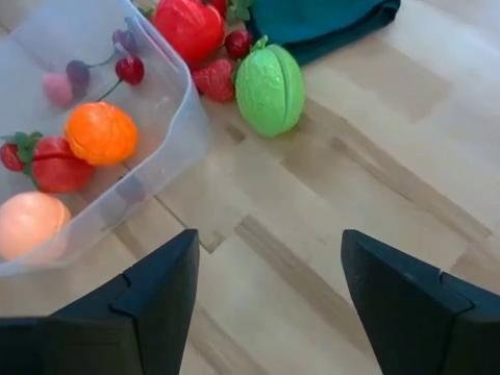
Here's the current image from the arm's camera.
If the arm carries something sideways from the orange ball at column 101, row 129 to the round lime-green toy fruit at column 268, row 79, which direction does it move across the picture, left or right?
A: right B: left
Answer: A
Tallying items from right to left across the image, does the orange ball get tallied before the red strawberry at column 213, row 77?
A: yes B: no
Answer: B
